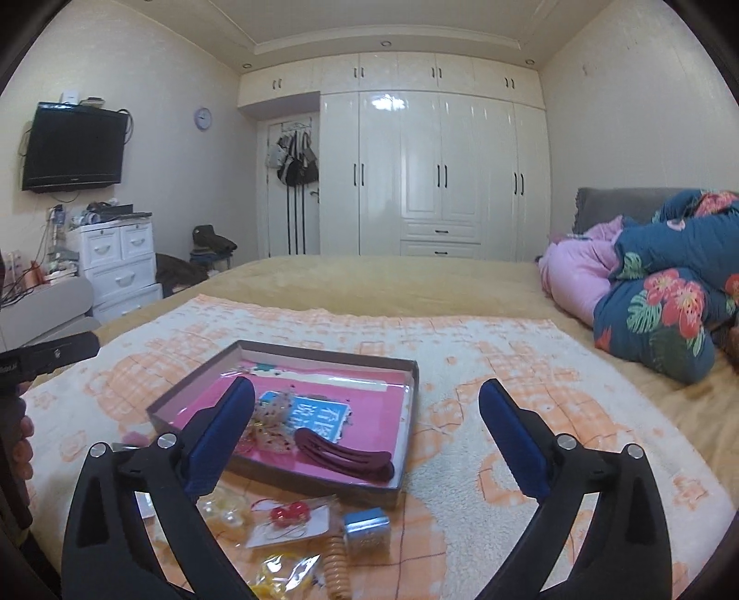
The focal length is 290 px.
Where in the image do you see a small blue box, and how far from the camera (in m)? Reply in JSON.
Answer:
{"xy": [367, 529], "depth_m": 0.152}

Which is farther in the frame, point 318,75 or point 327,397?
point 318,75

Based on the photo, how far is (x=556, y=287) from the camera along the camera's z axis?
2.426 ft

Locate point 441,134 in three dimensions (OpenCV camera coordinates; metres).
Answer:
(0.721, -1.629, 2.306)

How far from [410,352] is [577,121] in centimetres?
264.1

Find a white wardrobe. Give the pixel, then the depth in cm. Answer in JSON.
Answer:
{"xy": [434, 176], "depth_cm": 244.0}

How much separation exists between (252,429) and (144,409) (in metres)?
0.194

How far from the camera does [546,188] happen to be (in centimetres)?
228.3

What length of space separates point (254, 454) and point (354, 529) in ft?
0.474

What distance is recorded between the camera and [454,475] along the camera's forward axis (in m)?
0.231

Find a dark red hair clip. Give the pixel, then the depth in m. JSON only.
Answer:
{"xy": [344, 455], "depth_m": 0.255}

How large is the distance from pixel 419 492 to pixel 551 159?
314.1 cm

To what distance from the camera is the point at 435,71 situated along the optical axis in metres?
2.085

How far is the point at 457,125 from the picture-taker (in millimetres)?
2253

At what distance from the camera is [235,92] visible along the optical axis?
2.265 metres

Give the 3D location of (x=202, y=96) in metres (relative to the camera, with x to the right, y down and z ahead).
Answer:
(-1.554, -1.967, 1.799)

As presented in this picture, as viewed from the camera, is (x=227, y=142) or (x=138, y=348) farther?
(x=227, y=142)

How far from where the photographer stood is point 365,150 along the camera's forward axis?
244.7 cm

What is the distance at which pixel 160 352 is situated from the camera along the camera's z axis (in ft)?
1.460

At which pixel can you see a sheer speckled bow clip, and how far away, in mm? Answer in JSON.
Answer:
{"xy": [273, 427], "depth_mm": 271}

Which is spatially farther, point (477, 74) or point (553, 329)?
point (477, 74)
